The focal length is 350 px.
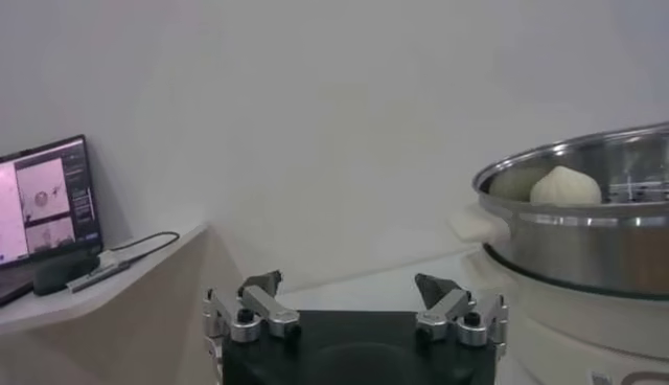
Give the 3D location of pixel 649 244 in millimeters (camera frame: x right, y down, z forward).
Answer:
(218, 32, 236)

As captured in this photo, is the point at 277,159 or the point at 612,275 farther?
the point at 277,159

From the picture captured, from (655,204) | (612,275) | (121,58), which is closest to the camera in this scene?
(655,204)

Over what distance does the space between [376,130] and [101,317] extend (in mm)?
799

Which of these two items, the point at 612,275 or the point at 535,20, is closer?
the point at 612,275

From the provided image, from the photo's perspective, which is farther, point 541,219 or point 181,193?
point 181,193

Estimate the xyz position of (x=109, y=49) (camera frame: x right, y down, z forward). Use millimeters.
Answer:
(-480, -315, 727)

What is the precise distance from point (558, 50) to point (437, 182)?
326 mm

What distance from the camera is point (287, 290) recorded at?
2.537 feet

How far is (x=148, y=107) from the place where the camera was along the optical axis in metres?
0.739

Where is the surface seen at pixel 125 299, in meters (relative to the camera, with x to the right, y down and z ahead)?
(-0.502, 0.244, 0.823)

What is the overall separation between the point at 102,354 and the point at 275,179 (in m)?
0.641

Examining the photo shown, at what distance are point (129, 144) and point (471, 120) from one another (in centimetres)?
73.0

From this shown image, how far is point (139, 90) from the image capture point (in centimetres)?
73.5

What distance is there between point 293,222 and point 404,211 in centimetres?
23.8

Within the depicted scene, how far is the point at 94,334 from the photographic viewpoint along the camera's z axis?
2.795 ft

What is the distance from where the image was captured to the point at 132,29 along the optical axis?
71.4 centimetres

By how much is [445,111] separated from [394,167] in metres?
0.148

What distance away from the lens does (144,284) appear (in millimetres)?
810

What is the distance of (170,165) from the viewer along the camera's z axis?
756 mm

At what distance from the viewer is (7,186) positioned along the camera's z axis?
775 millimetres

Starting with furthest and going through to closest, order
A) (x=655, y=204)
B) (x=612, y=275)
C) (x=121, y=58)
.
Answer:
(x=121, y=58)
(x=612, y=275)
(x=655, y=204)

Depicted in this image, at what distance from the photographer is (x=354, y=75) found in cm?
68.4
